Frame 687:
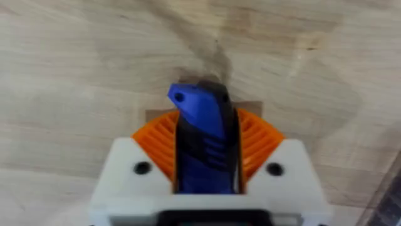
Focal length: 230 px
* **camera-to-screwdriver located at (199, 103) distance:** 165 mm
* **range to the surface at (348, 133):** 217 mm
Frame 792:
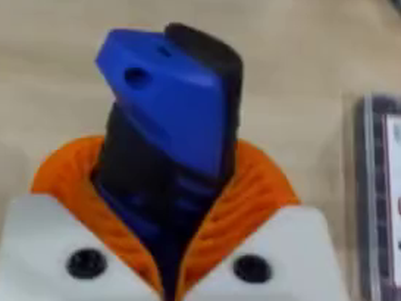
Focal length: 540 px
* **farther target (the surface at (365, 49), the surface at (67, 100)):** The surface at (365, 49)
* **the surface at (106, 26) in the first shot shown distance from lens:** 177 mm
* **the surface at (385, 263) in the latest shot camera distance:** 497 mm
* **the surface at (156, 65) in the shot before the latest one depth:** 189 mm
